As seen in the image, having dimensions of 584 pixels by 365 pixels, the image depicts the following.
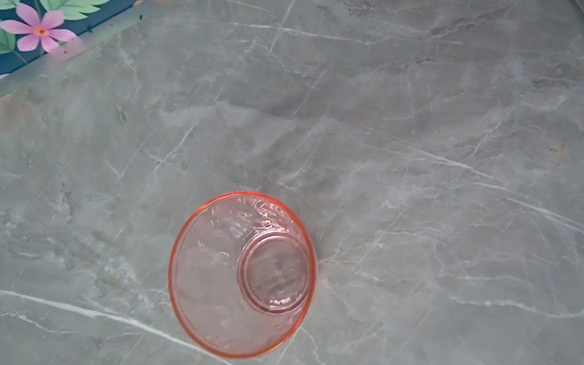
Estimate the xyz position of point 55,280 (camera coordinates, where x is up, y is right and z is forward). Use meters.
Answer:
(-0.083, -0.211, 0.311)

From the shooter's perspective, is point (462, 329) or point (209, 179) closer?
point (462, 329)

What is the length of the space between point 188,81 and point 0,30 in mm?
203

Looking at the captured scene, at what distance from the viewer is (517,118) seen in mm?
268

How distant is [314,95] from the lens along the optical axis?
11.94 inches

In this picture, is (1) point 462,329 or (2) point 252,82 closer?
(1) point 462,329

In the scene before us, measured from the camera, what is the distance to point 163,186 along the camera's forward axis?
0.312 meters

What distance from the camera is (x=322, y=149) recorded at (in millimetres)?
291

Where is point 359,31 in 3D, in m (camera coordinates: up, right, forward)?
(0.121, 0.058, 0.308)

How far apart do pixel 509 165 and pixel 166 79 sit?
0.299 metres

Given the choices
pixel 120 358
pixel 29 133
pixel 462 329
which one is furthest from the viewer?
pixel 29 133

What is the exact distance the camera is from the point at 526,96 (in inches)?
10.62

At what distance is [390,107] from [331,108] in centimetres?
4.8

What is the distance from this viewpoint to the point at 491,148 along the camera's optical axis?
0.873ft

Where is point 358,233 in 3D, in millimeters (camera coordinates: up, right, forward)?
(-37, 52, 271)

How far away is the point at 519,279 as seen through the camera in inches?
9.57

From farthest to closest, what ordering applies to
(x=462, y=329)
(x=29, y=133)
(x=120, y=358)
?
(x=29, y=133), (x=120, y=358), (x=462, y=329)

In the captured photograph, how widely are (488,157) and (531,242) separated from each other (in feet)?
0.210

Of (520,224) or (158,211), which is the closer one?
(520,224)

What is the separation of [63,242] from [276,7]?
0.917 feet

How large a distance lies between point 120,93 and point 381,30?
0.810 ft

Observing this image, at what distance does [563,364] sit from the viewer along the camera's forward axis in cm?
22.7

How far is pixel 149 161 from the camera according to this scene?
320 millimetres
